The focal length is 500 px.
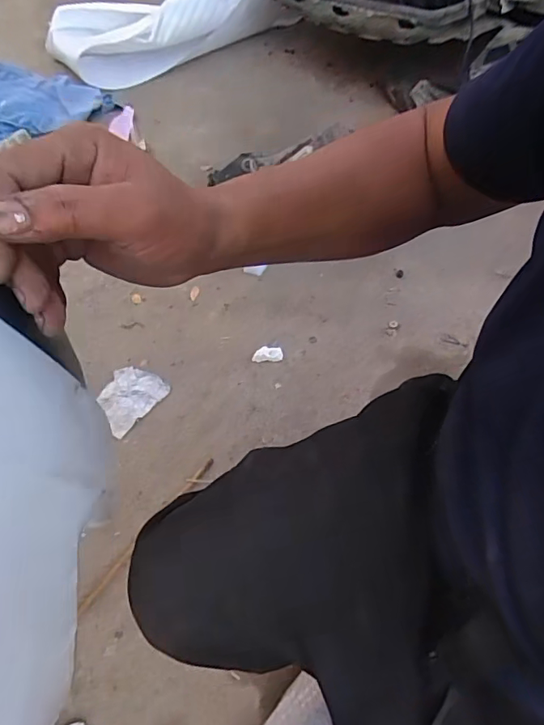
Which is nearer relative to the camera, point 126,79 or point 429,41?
point 429,41

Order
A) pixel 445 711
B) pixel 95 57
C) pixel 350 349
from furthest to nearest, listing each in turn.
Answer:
pixel 95 57 → pixel 350 349 → pixel 445 711

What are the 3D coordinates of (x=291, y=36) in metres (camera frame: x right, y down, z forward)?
(0.085, -1.402, 2.115)

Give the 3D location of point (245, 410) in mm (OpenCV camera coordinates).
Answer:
(-54, 100, 1029)

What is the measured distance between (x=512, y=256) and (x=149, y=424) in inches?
36.55

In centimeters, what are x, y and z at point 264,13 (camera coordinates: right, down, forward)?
(-3.3, -149.4, 210.1)

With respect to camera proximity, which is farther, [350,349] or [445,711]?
[350,349]

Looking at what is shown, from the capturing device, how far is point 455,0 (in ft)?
4.686

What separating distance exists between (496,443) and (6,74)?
234.0 centimetres

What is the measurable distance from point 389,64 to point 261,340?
1.076 meters

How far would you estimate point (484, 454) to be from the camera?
33.1 cm

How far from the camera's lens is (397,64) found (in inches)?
61.69

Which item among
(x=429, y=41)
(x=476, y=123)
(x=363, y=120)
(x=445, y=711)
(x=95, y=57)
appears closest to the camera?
(x=476, y=123)

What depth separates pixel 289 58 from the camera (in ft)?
6.528

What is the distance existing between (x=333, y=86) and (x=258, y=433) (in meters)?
1.511

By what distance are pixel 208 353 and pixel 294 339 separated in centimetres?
20.3

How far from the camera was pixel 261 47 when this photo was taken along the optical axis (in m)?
2.198

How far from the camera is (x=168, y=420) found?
1030 mm

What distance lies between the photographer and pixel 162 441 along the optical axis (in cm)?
99.8

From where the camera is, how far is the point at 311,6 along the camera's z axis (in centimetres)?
161.2

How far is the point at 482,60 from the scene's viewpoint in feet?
4.924

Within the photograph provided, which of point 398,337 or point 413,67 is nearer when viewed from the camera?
point 398,337

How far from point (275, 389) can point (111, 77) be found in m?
1.699
